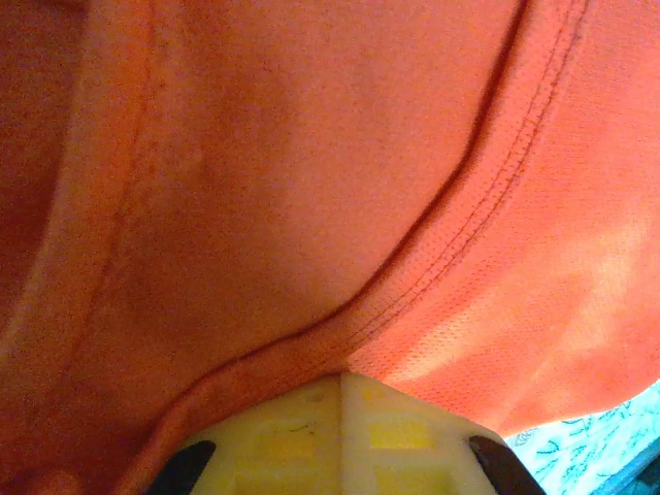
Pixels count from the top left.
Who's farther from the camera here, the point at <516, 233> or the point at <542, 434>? It would be the point at <542, 434>.
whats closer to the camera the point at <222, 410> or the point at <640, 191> The point at <222, 410> is the nearer one.
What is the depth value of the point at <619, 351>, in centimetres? Approximately 14.7cm.
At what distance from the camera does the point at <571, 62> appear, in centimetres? I'd say 8.9cm.
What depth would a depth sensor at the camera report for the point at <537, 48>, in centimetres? Somewhere near 8.4cm.
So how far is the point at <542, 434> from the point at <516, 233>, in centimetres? It comes to 13.6cm.
